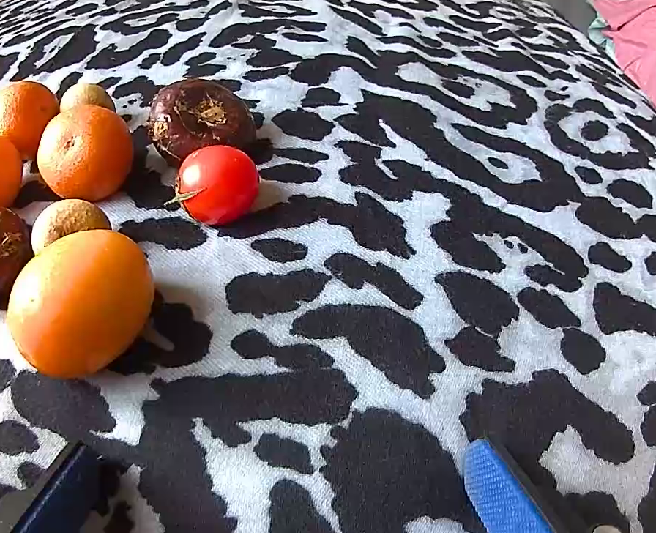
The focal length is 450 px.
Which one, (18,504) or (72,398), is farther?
(72,398)

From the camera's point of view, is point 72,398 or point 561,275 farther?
point 561,275

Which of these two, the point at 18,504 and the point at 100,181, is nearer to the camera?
the point at 18,504

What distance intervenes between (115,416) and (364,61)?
21.8cm

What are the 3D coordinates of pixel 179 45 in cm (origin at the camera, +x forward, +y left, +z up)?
(24.7, 8.8, 14.0)

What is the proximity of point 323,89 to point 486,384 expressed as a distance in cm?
15.9

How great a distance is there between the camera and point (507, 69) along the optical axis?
25.0 cm

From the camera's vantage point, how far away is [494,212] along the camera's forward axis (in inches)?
6.55

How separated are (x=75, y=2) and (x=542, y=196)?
0.433 metres

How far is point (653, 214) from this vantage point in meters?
0.176

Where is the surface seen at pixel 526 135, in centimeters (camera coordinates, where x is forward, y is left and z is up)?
(20.4, -10.0, 6.7)

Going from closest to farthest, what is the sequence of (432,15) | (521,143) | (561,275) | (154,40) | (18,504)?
(18,504) → (561,275) → (521,143) → (154,40) → (432,15)

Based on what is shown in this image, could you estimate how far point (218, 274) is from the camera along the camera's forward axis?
14.1cm

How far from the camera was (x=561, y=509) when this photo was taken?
0.073 meters

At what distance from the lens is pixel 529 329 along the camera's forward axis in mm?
134

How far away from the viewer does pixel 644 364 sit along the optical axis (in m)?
0.126

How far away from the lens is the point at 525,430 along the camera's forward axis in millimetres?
113

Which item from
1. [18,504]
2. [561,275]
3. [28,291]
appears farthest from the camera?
[561,275]

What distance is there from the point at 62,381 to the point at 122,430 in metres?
0.026

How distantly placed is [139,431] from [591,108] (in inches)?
11.24

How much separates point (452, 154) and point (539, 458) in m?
0.128

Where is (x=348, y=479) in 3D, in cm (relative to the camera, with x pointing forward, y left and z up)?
(10.2, -0.6, -5.2)

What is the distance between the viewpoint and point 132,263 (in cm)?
11.1
